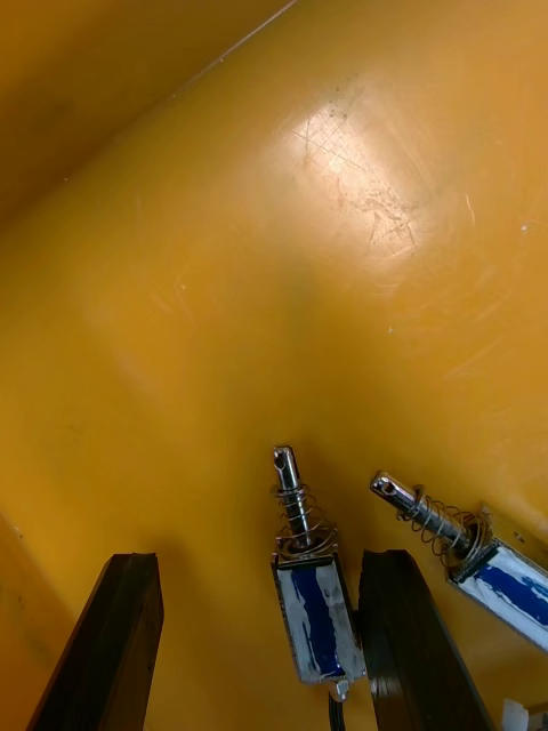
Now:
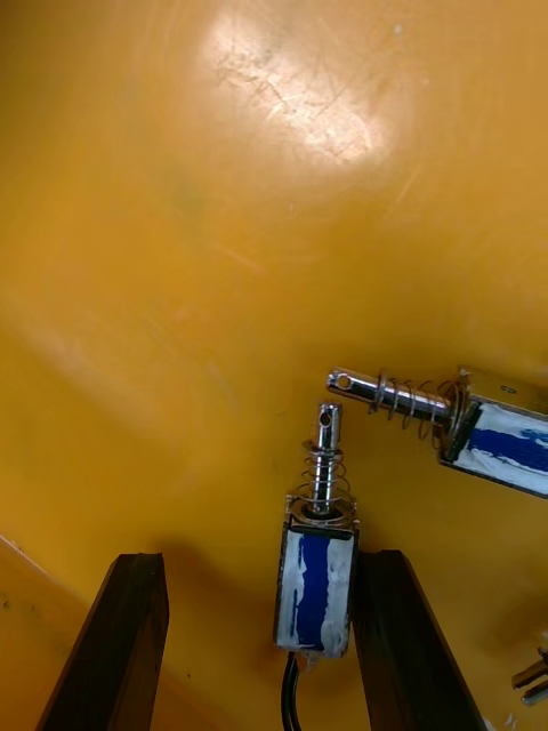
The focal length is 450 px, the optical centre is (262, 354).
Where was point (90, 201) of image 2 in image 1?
[219, 261]
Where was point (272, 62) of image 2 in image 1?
[416, 211]
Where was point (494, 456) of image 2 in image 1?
[493, 589]
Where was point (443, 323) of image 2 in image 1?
[479, 463]
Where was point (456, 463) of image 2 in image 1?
[460, 585]
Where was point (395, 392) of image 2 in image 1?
[428, 510]
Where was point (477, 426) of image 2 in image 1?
[489, 562]
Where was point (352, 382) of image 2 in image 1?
[395, 490]
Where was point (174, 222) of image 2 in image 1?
[286, 305]
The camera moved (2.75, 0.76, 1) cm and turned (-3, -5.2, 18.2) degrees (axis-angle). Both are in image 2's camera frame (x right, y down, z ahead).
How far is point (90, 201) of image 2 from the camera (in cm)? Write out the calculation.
Same point in image 1: (219, 261)
Lens distortion: small
With the camera's turn undone = (219, 261) rotated by (3, 5.2, -18.2) degrees = (228, 249)
Shift in x = 228 - 90 = 138 px
Pixels from centre = 228 - 262 = -34 px
Depth = (focal length × move right - pixels from centre × move ahead) / shift = (450 × 2.75 - (-34) × 1) / 138 = (1237.5 - (-34)) / 138 = 1271.5 / 138 = 9.2 cm
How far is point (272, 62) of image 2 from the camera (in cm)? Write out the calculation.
Same point in image 1: (416, 211)
Lens distortion: small
With the camera's turn undone = (416, 211) rotated by (3, 5.2, -18.2) degrees = (406, 130)
Shift in x = 406 - 272 = 134 px
Pixels from centre = 406 - 262 = 144 px
Depth = (focal length × move right - pixels from centre × move ahead) / shift = (450 × 2.75 - 144 × 1) / 134 = (1237.5 - 144) / 134 = 1093.5 / 134 = 8.2 cm
